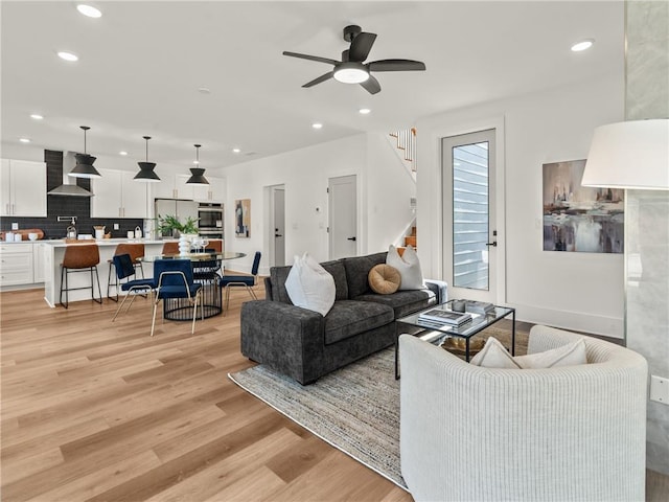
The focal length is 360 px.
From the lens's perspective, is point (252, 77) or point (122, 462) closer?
point (122, 462)

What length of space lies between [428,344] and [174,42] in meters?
3.23

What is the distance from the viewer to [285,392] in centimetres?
254

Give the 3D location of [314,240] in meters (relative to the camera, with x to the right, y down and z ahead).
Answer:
(-0.40, -0.21, 7.07)

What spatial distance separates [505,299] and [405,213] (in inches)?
108

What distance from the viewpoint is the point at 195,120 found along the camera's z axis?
5375 millimetres

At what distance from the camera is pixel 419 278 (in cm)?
398

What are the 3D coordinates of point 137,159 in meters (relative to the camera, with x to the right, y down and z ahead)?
(-4.50, -2.09, 8.27)

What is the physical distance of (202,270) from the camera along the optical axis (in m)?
5.27

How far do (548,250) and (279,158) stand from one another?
552cm

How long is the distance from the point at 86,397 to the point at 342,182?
5020mm

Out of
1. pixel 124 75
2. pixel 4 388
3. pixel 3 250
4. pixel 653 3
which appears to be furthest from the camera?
pixel 3 250

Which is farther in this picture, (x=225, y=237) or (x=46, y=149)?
(x=225, y=237)

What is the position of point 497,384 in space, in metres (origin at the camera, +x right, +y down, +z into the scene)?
(0.51, 0.42, 1.13)

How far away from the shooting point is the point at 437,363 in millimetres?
1307

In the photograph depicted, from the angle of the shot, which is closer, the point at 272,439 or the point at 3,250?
the point at 272,439

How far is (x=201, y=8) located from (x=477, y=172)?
3.73 meters

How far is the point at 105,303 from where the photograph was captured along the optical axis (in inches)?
215

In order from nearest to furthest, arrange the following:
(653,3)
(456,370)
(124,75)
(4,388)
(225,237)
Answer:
(456,370)
(653,3)
(4,388)
(124,75)
(225,237)

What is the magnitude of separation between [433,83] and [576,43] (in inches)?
52.3

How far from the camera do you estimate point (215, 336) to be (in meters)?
3.85

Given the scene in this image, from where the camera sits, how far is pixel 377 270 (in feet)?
12.9

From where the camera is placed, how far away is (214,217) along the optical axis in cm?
946
